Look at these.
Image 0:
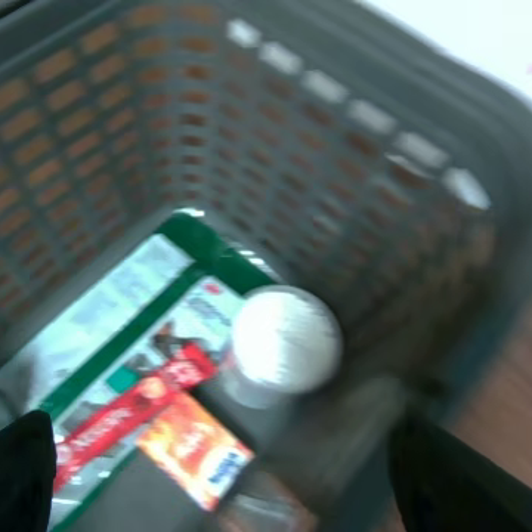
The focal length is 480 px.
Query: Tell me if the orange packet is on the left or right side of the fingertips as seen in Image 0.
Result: left
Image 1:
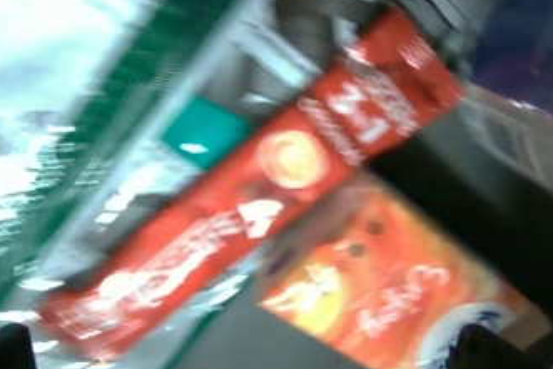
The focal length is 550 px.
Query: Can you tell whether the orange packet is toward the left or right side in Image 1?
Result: right
